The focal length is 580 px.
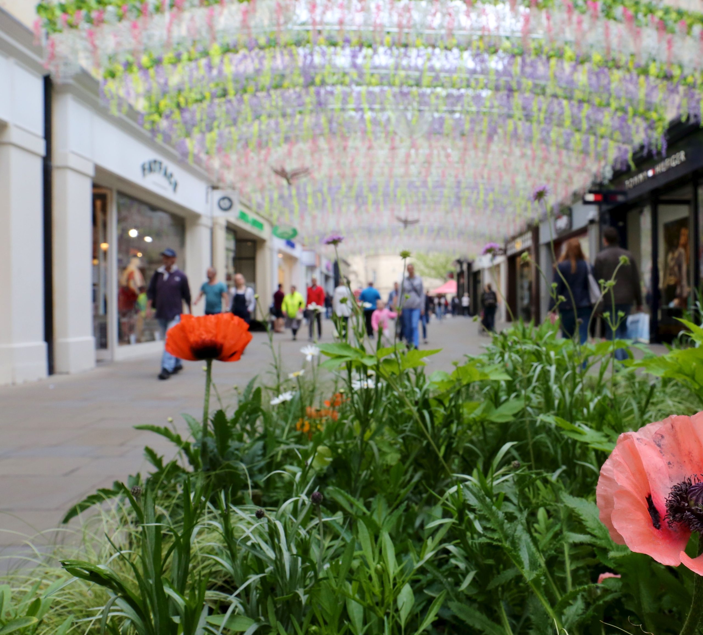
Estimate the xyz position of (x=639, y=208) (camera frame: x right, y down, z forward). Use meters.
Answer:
(6.77, -2.57, 13.72)

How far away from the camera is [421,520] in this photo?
1.59m

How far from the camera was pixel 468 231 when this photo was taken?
2792cm

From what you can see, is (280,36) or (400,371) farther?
(280,36)

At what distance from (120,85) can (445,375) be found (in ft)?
30.6

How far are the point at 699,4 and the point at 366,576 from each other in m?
9.66

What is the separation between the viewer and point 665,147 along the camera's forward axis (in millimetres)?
11133

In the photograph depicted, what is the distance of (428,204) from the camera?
2239 centimetres

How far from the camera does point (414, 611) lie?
115cm

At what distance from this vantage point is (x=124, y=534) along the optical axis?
177cm

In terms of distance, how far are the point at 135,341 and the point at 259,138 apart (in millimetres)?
5802

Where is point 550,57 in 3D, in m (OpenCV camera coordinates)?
(3.09, -4.04, 9.07)

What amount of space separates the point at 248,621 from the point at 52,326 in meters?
8.92

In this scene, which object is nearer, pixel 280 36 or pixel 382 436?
pixel 382 436

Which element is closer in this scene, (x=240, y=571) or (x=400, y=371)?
(x=240, y=571)

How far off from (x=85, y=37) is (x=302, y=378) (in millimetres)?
6810

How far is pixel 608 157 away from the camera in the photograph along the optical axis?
44.4ft

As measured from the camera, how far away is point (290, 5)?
806 cm

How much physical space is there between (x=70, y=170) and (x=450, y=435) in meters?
8.86

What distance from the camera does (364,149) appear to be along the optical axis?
1563cm

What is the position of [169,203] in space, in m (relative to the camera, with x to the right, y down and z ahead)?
(-4.30, -2.69, 13.83)

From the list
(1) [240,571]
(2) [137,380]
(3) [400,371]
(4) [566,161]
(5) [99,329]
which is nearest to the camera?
(1) [240,571]

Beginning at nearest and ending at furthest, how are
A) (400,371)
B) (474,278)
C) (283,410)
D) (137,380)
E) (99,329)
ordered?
1. (400,371)
2. (283,410)
3. (137,380)
4. (99,329)
5. (474,278)
